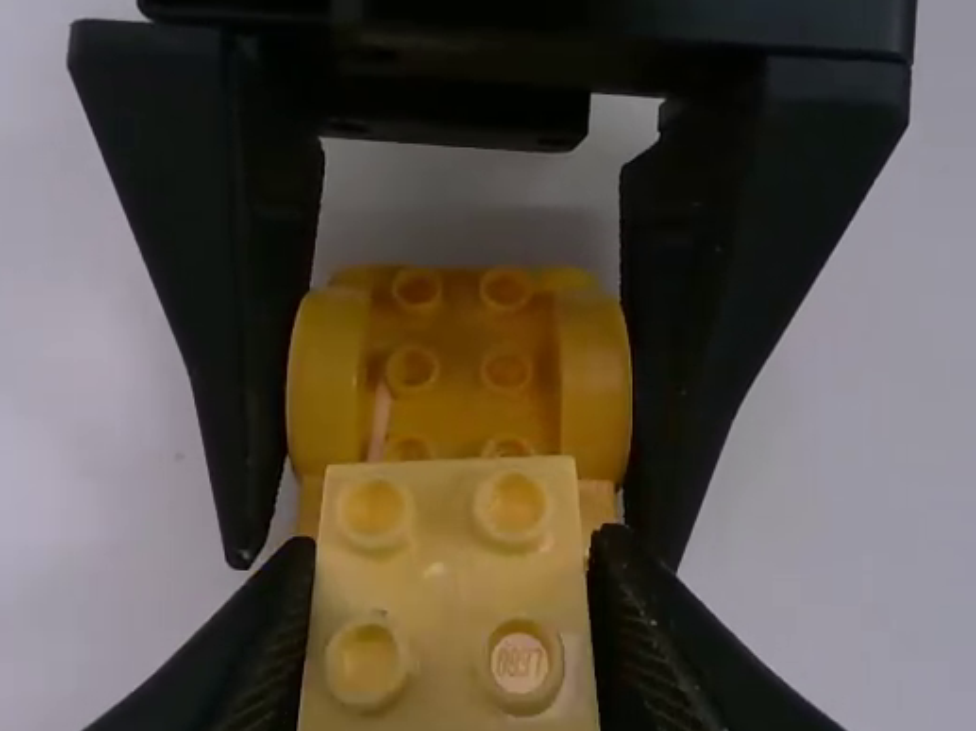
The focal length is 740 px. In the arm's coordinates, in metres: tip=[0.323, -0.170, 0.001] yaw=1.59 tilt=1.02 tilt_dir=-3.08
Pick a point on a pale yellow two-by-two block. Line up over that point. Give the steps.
Pale yellow two-by-two block: at (446, 611)
Where the gripper would land: (456, 573)
Gap right in the picture: about -0.001 m
Gap up in the picture: about -0.005 m
Picture right, in the arm's axes = (cos(yaw), sin(yaw)) = (cos(1.59), sin(1.59)) = (-0.019, 1.000)
Picture up, in the arm's axes = (-sin(yaw), cos(yaw)) = (-1.000, -0.019)
Move = gap right * picture right + gap up * picture up = -0.001 * (-0.019, 1.000) + (-0.005) * (-1.000, -0.019) = (0.005, -0.001) m
Target = tip + move = (0.323, -0.170) + (0.005, -0.001) = (0.328, -0.171) m
Distance to move = sqrt(0.005^2 + (-0.001)^2) = 0.005 m
Already lined up (within 0.02 m)? 0.005 < 0.02, so yes
